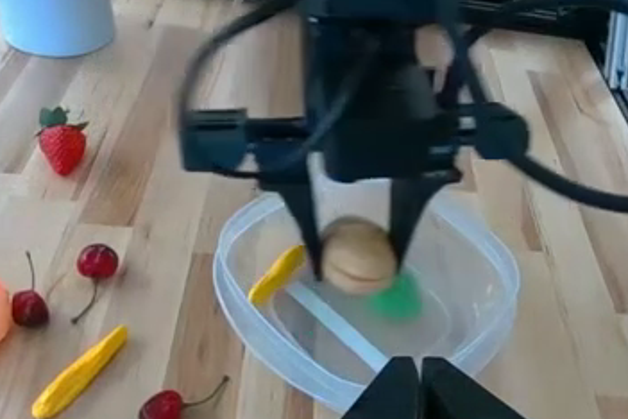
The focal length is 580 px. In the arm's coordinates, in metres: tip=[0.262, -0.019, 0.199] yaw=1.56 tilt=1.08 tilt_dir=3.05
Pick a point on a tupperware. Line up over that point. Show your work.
Tupperware: at (487, 308)
Going straight down, the gripper lands: below the image
Gap right in the image ≈ 0.100 m
Gap up in the image ≈ 0.203 m
Image right, in the arm's axes = (cos(yaw), sin(yaw)) = (cos(1.56), sin(1.56)) = (0.011, 1.000)
Image up, in the arm's axes = (-sin(yaw), cos(yaw)) = (-1.000, 0.011)
Move = gap right × image right + gap up × image up = 0.100 × (0.011, 1.000) + 0.203 × (-1.000, 0.011) = (-0.202, 0.102) m
Goal = tip + move = (0.262, -0.019) + (-0.202, 0.102) = (0.060, 0.083) m
Length of the move = √((-0.202)² + 0.102²) = 0.226 m
Already lined up (within 0.02 m)? 0.226 ≥ 0.02, so no
